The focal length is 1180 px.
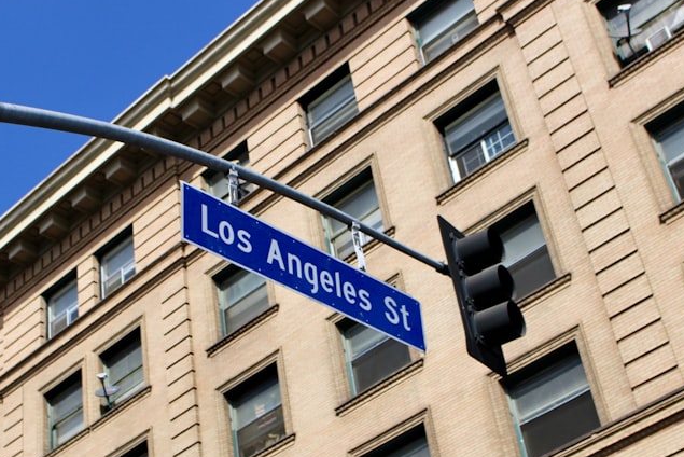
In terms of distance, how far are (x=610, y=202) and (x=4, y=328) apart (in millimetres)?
18698

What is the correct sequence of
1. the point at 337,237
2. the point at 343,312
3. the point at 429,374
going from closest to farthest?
the point at 343,312 → the point at 429,374 → the point at 337,237

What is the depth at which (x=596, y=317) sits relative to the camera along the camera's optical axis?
20.2 meters

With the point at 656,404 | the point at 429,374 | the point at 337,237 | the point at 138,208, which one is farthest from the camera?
the point at 138,208

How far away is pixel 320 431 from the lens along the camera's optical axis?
75.6 feet

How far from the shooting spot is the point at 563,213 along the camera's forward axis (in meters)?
21.6

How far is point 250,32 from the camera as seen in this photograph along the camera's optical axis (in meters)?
28.9

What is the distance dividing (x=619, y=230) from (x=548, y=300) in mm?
1762

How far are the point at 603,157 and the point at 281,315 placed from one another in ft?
25.4

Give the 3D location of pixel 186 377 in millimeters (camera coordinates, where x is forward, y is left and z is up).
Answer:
(26222, 3471, -3336)

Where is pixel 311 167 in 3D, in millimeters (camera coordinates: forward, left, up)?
(26807, 685, 1377)

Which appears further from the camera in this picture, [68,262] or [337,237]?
[68,262]

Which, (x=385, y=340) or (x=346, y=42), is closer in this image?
(x=385, y=340)

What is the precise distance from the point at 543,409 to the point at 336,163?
8.38 m

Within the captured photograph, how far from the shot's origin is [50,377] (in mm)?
30187

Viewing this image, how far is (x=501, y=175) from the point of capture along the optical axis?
2302cm

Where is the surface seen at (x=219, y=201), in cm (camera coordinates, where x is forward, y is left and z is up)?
(1075, 112, 25)

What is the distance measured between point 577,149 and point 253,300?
837cm

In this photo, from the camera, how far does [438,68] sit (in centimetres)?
2545

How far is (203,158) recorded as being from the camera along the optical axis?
33.9ft

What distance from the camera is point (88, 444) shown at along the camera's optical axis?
27.8 m

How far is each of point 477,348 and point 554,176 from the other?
480 inches

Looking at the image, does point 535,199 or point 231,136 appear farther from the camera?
point 231,136
